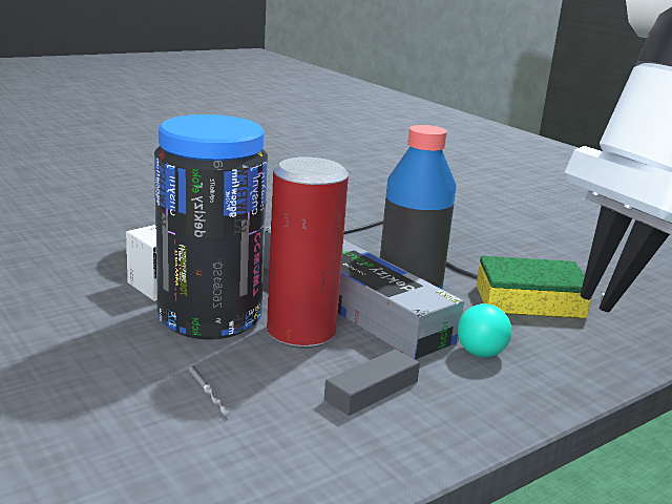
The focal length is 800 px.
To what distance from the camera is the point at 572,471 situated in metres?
1.921

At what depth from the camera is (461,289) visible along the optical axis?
707 millimetres

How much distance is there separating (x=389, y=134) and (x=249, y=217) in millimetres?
671

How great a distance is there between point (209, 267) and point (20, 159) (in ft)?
1.680

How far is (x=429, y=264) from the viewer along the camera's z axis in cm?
65.5

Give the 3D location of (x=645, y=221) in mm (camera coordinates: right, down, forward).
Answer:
(175, -18, 450)

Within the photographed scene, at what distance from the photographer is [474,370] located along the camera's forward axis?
1.899ft

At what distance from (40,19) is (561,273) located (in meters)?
1.269

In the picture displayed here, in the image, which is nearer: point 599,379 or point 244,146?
point 244,146

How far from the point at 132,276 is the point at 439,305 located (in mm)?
256

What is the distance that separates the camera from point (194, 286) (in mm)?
569

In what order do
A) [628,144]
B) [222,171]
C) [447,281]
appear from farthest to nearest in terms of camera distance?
[447,281], [222,171], [628,144]

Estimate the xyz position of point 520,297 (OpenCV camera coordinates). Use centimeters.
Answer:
(15.3, 3.8, 65.9)

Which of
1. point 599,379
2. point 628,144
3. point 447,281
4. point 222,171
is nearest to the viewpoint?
point 628,144

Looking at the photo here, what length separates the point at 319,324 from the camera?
1.910 ft

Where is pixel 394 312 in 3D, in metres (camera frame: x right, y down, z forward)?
(0.043, 0.045, 0.591)

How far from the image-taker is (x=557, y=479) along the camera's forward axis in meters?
1.891

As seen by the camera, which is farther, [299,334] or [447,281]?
[447,281]

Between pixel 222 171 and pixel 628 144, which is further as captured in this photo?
pixel 222 171

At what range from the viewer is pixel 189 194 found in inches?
21.39

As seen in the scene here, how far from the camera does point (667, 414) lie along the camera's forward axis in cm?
218.6

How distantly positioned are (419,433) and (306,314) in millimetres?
125

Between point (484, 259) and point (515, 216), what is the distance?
219 millimetres
